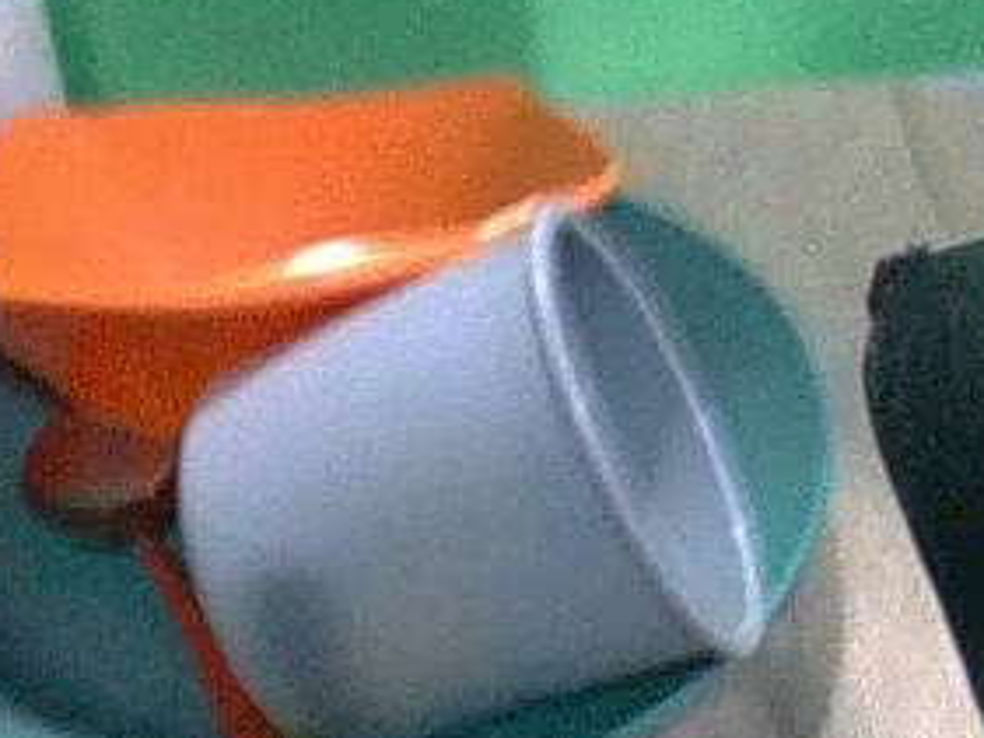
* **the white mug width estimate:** 7.0cm.
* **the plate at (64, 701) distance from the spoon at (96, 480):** 5.3cm.
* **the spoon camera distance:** 31.4cm.
